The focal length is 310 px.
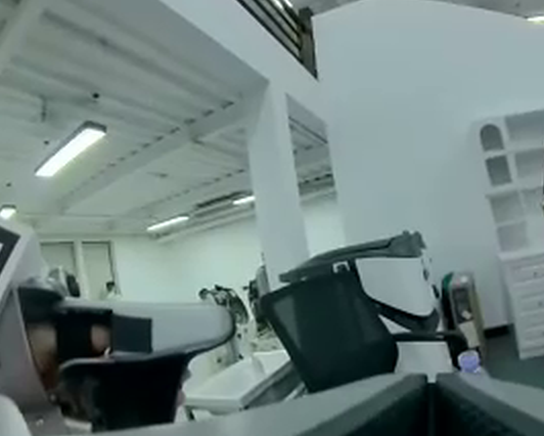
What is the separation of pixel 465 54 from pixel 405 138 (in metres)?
1.00

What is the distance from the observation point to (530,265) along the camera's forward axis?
1.48 m

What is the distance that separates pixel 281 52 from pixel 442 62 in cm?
144.8

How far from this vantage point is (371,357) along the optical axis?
1.10 metres

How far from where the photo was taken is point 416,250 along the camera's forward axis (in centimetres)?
141.6

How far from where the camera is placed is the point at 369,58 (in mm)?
2782

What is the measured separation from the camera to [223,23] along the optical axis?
1886 mm

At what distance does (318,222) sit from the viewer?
536.0 cm

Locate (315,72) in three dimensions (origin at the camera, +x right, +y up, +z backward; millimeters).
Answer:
(370, 1551, -3216)

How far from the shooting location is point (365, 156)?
9.029 ft

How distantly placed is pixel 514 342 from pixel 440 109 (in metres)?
2.15

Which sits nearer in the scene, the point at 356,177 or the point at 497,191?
the point at 497,191

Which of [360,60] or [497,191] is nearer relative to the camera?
[497,191]

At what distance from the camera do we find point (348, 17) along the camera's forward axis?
2952 millimetres

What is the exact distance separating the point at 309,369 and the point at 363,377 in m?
0.25

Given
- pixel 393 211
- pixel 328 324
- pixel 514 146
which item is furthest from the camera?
pixel 393 211

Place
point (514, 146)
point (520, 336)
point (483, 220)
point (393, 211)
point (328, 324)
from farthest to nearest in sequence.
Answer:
1. point (393, 211)
2. point (483, 220)
3. point (514, 146)
4. point (520, 336)
5. point (328, 324)

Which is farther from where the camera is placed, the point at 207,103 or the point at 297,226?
the point at 207,103

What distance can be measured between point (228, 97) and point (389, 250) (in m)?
2.23

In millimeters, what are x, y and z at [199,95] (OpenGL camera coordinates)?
(-684, 1045, -2844)

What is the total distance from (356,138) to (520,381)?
2.44m

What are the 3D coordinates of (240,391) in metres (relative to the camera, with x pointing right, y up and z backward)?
(-0.212, -0.837, -1.514)

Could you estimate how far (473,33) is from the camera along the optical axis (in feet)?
7.20
